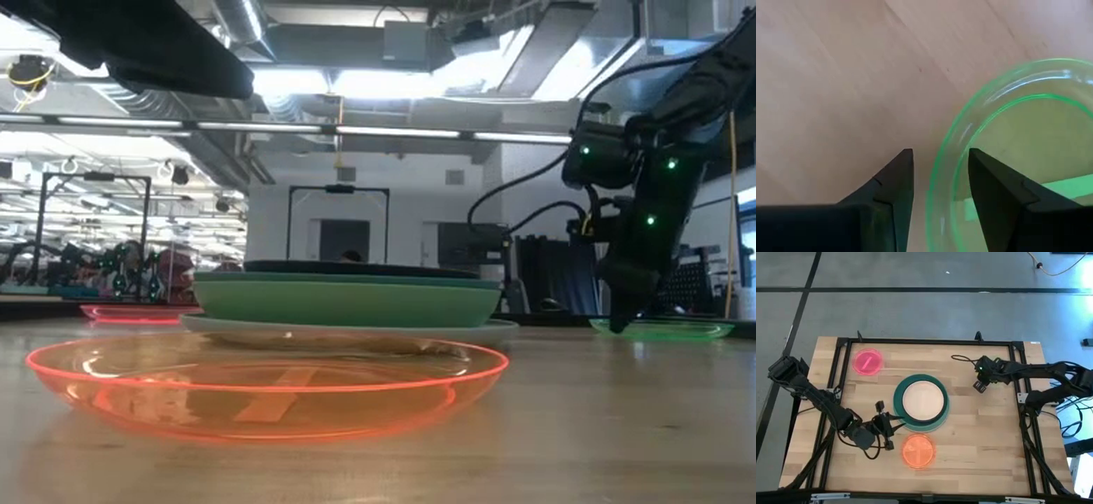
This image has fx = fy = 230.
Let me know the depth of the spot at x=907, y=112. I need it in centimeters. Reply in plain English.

Approximately 11.3cm.

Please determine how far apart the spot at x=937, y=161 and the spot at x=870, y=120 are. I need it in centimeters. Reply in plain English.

4.0cm

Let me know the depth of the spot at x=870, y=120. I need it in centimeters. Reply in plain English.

Around 10.9cm.

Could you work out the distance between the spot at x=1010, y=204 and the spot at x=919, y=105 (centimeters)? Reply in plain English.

Somewhere around 6.5cm.

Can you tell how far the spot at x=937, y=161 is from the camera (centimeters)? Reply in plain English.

Its depth is about 11.7cm.

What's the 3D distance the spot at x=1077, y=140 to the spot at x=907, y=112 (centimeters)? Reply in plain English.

~10.6cm

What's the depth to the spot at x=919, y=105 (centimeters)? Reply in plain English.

Depth: 11.5cm.

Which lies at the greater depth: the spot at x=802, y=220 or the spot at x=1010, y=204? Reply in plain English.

Looks like the spot at x=1010, y=204.

